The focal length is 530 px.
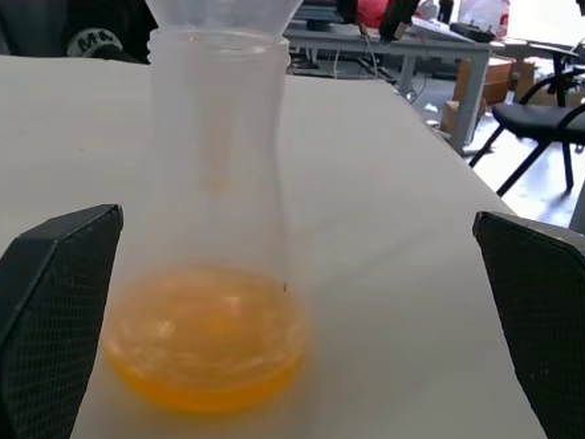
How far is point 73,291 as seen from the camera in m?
0.07

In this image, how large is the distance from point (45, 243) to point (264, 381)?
0.471ft

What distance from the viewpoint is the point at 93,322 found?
8.2 cm

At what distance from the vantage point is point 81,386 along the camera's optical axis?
77mm

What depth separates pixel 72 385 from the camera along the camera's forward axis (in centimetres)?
7.3

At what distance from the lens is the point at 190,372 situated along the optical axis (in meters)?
0.19

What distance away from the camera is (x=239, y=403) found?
0.20 metres

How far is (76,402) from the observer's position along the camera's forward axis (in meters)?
0.07

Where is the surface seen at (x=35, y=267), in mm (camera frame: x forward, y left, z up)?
(66, 33, -6)

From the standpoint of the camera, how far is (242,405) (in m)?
0.20

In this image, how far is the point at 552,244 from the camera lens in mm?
79

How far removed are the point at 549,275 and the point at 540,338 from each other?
0.034 ft

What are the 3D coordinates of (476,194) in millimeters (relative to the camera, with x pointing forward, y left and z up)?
(435, -150, 21)

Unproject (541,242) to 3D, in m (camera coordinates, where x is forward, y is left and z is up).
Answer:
(0.082, -0.038, -0.003)
